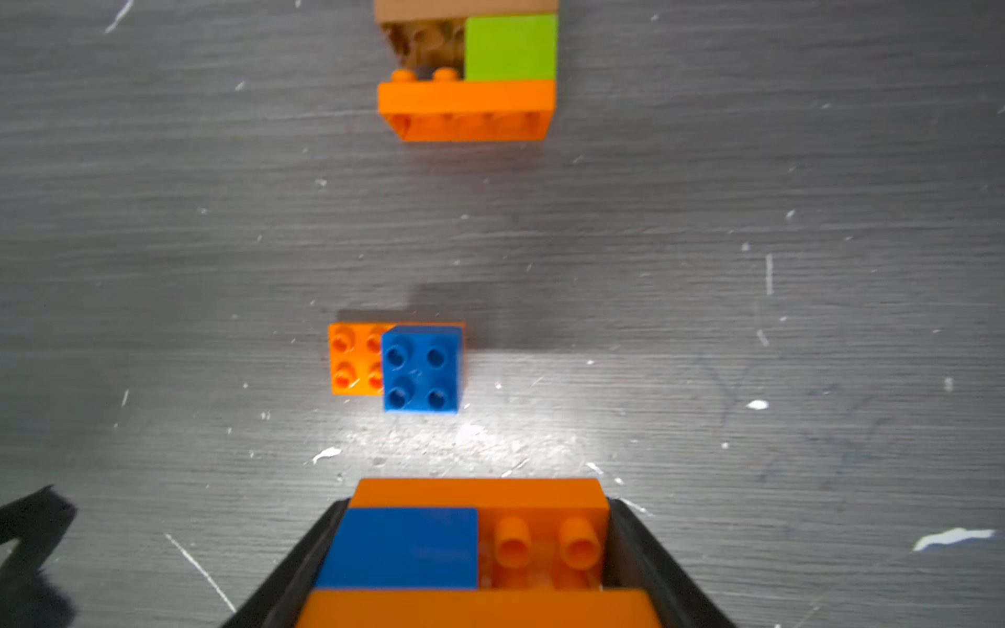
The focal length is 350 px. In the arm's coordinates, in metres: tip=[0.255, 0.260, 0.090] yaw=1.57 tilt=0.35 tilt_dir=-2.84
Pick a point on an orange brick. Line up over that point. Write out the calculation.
Orange brick: pixel (619, 607)
Going straight down, the gripper lands at: (489, 516)
Error right in the image ~ 0.026 m
Error up in the image ~ 0.007 m (measured in the arm's xy plane; from this camera angle, the point appears below the landing spot)
Image right, in the arm's axes = (cos(yaw), sin(yaw)) = (cos(1.57), sin(1.57)) = (0.001, 1.000)
Image up, in the arm's axes = (-sin(yaw), cos(yaw)) = (-1.000, 0.001)
Move = error right * image right + error up * image up = 0.026 * (0.001, 1.000) + 0.007 * (-1.000, 0.001) = (-0.007, 0.026) m
Target = tip + move = (0.255, 0.260) + (-0.007, 0.026) = (0.248, 0.286) m
Length of the move = sqrt((-0.007)**2 + 0.026**2) = 0.027 m
Already lined up (within 0.02 m)? 0.027 >= 0.02, so no
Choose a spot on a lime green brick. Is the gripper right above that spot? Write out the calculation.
Lime green brick: pixel (511, 46)
Going straight down, the gripper lands at: (489, 516)
Error right in the image ~ 0.002 m
Error up in the image ~ 0.132 m
Image right, in the arm's axes = (cos(yaw), sin(yaw)) = (cos(1.57), sin(1.57)) = (0.001, 1.000)
Image up, in the arm's axes = (-sin(yaw), cos(yaw)) = (-1.000, 0.001)
Move = error right * image right + error up * image up = 0.002 * (0.001, 1.000) + 0.132 * (-1.000, 0.001) = (-0.132, 0.002) m
Target = tip + move = (0.255, 0.260) + (-0.132, 0.002) = (0.123, 0.262) m
Length of the move = sqrt((-0.132)**2 + 0.002**2) = 0.132 m
Lined up (within 0.02 m)? 0.132 >= 0.02, so no
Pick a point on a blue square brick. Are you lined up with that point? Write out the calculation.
Blue square brick: pixel (420, 360)
Going straight down, the gripper lands at: (489, 516)
Error right in the image ~ -0.033 m
Error up in the image ~ 0.027 m
Image right, in the arm's axes = (cos(yaw), sin(yaw)) = (cos(1.57), sin(1.57)) = (0.001, 1.000)
Image up, in the arm's axes = (-sin(yaw), cos(yaw)) = (-1.000, 0.001)
Move = error right * image right + error up * image up = -0.033 * (0.001, 1.000) + 0.027 * (-1.000, 0.001) = (-0.027, -0.033) m
Target = tip + move = (0.255, 0.260) + (-0.027, -0.033) = (0.228, 0.227) m
Length of the move = sqrt((-0.027)**2 + (-0.033)**2) = 0.043 m
Lined up (within 0.02 m)? 0.043 >= 0.02, so no
